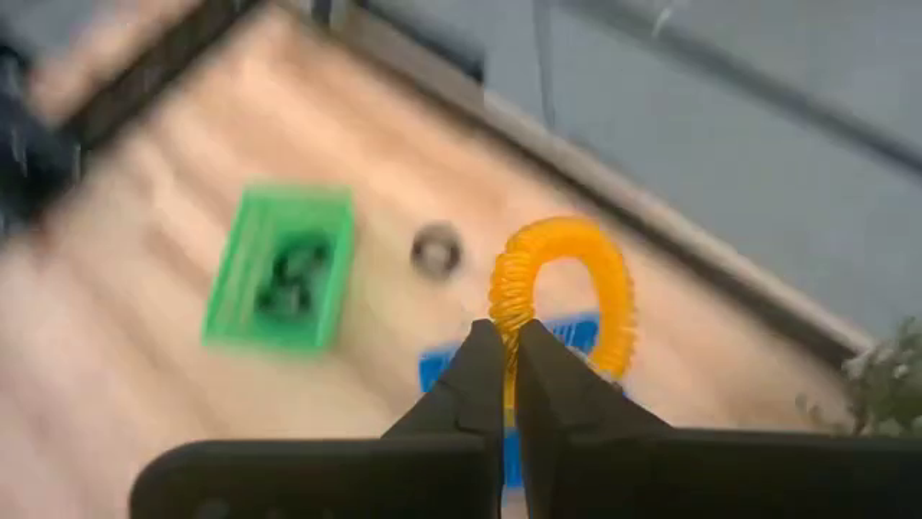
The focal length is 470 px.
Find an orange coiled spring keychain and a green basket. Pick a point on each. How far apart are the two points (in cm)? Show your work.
Orange coiled spring keychain: pixel (555, 238), depth ~ 12.2 cm
Green basket: pixel (285, 214), depth ~ 48.2 cm
Difference in the image plane ~ 20.8 cm
Depth difference = 48.2 - 12.2 = 36.0 cm
Total distance = sqrt(difference in the image plane**2 + depth difference**2) = sqrt(20.8**2 + 36.0**2) = 41.6 cm
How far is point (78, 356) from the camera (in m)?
0.481
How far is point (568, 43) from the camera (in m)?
0.563
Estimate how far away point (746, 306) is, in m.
0.425
